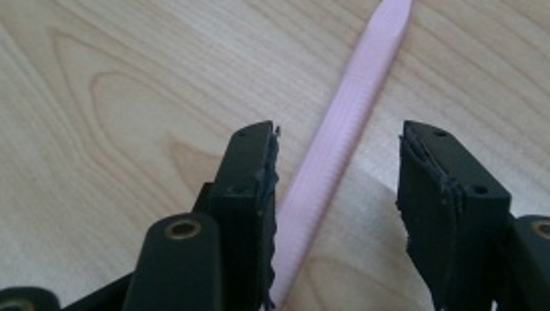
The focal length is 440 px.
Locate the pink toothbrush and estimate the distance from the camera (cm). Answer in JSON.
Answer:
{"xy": [348, 107], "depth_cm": 13.8}

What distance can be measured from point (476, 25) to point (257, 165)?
0.103 m

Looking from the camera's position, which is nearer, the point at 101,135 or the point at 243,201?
the point at 243,201

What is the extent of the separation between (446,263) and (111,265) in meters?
0.100

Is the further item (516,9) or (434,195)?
(516,9)

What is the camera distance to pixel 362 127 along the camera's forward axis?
136mm

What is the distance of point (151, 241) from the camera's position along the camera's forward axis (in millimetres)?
68

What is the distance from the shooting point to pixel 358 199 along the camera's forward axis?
13.0cm

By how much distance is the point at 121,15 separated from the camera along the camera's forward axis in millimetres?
167

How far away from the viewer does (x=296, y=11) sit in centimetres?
15.4

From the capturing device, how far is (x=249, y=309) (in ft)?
0.256

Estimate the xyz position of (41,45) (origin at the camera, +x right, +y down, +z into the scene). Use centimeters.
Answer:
(-8.9, -4.2, 16.8)

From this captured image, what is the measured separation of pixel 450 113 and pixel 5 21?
0.172 m

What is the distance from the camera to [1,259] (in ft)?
0.467

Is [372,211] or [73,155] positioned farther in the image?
[73,155]

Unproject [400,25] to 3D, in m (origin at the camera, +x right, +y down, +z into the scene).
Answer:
(0.043, -0.045, 0.144)

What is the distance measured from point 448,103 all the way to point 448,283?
74 mm

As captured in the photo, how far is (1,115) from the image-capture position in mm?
161
